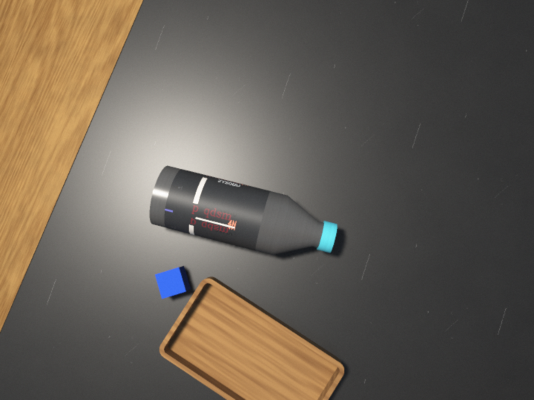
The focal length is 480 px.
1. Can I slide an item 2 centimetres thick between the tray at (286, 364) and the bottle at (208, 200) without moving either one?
Yes
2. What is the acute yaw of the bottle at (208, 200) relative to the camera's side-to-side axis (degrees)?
14 degrees
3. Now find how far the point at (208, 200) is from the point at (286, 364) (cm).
19 centimetres
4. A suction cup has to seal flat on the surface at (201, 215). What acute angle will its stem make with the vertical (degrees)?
19 degrees
